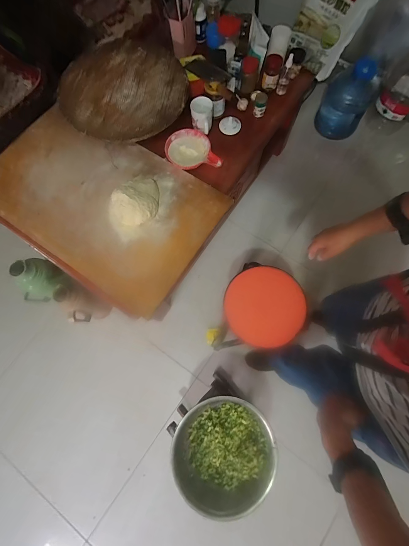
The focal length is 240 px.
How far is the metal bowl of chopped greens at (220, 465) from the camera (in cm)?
79.0
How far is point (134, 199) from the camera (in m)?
0.78
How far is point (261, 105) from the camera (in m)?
0.92
